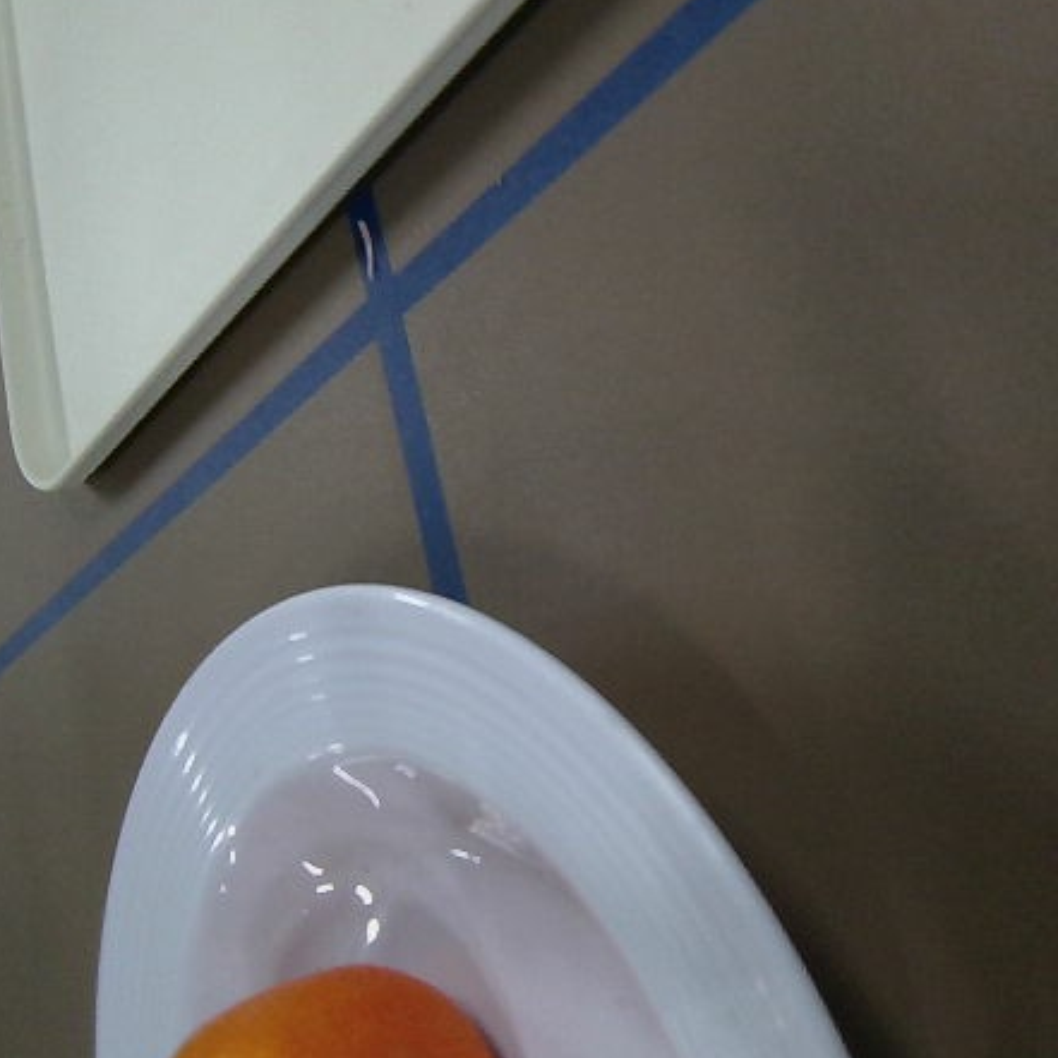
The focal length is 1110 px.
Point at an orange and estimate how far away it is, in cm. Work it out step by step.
Pixel: (361, 1042)
Opposite edges: (185, 1042), (485, 1042)
Apparent size = 485 - 185 = 300 px
Physical size ≈ 5.4 cm
Distance = focal length × physical size / apparent size = 1110 × 5.4 / 300 = 20.0 cm
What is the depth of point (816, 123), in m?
0.174
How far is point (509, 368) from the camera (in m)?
0.224
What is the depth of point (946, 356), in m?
0.158
